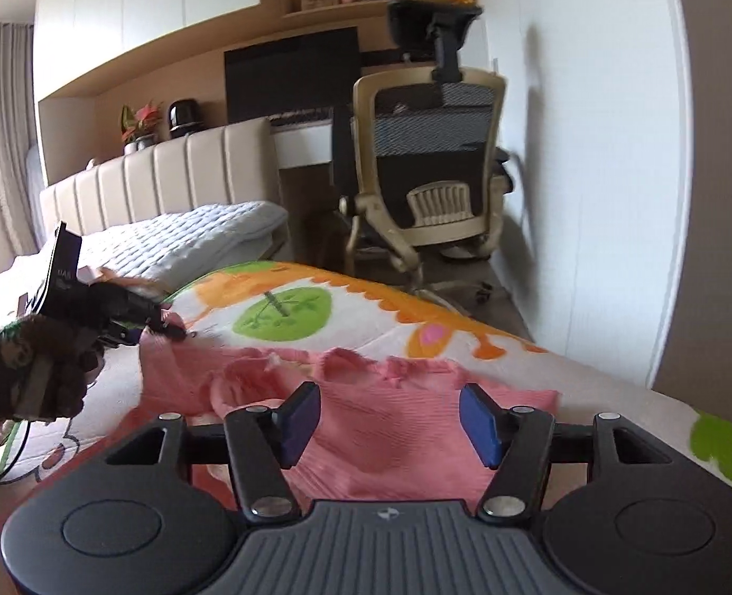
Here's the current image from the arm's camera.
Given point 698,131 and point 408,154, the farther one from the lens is point 408,154.
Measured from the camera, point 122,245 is one hundred twenty centimetres away.
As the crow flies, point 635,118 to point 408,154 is sixty-seven centimetres.
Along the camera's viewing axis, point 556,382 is twenty-eight centimetres out.
